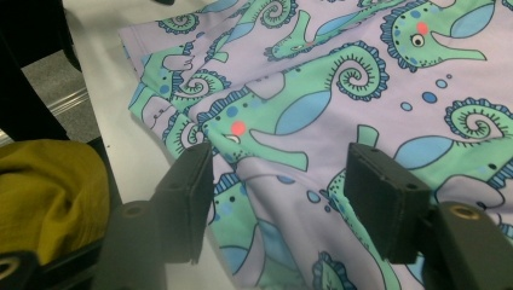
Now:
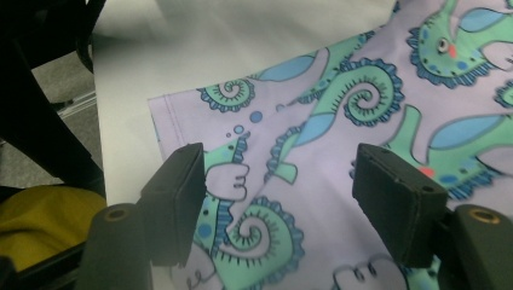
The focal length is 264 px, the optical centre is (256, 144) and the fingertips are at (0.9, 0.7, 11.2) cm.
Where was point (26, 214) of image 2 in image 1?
[11, 155]
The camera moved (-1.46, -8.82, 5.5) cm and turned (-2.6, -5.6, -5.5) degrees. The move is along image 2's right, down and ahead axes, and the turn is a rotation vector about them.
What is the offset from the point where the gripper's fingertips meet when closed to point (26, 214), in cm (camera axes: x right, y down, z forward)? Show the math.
Same point in image 1: (11, 155)
Lens distortion: small
Corrected for the turn = (11, 155) rotated by (2.6, 5.6, 5.5) degrees = (56, 122)
Parallax in y = 122 - 214 = -92 px
Pixels from centre = 122 - 144 = -22 px
Depth = (focal length * move down - pixels from centre * move ahead) / parallax = (264 * (-8.82) - (-22) * 5.5) / (-92) = (-2328.48 - (-121)) / (-92) = -2207.48 / (-92) = 24.0 cm
Right of the camera ~ -21.2 cm
Down from the camera ~ 6.5 cm
From the fingertips = (right, down, depth) - fingertips = (-21.2, 6.5, 24.0) - (0.9, 0.7, 11.2) = (-22.1, 5.8, 12.8) cm
Is that point where the fingertips would close? no
